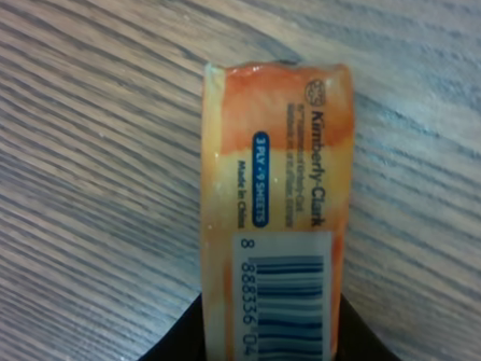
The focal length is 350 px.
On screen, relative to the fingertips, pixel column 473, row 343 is lower.
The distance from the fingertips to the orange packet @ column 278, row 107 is 5 centimetres.
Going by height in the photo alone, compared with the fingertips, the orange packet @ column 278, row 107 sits higher.
